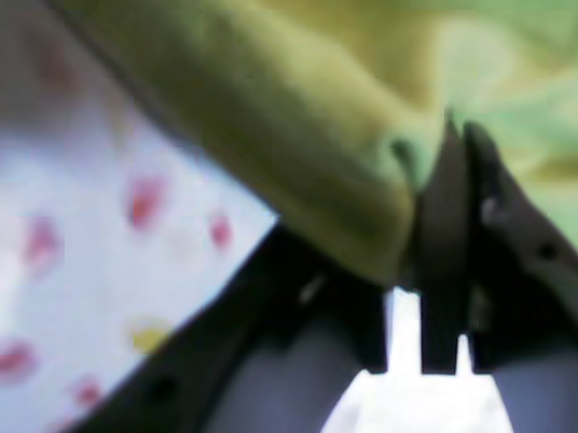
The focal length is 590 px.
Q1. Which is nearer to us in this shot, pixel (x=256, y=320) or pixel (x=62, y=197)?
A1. Pixel (x=256, y=320).

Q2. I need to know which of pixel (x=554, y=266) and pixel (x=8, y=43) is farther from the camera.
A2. Pixel (x=8, y=43).

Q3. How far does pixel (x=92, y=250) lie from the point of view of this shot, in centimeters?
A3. Around 14.6 centimeters.

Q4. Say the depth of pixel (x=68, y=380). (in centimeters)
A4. Around 15.0 centimeters.

